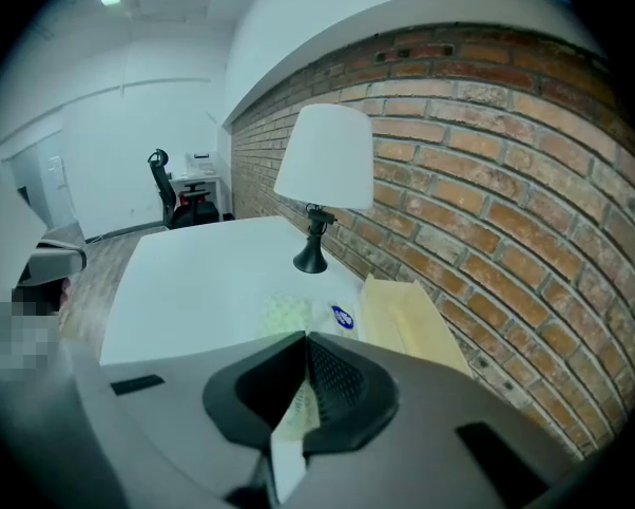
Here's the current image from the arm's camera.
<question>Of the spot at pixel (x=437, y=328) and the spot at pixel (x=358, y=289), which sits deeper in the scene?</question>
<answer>the spot at pixel (x=358, y=289)</answer>
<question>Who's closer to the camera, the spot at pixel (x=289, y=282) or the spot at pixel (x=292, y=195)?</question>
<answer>the spot at pixel (x=292, y=195)</answer>
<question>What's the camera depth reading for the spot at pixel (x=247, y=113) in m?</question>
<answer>1.122 m</answer>
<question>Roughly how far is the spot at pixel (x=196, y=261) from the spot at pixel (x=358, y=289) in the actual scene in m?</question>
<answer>0.435 m</answer>
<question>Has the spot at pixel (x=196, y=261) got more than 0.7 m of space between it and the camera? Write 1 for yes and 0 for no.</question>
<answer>0</answer>
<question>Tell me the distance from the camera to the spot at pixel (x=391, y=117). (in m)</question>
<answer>0.318 m</answer>
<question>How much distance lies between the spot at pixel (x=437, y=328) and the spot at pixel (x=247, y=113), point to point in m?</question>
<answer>1.905 m</answer>
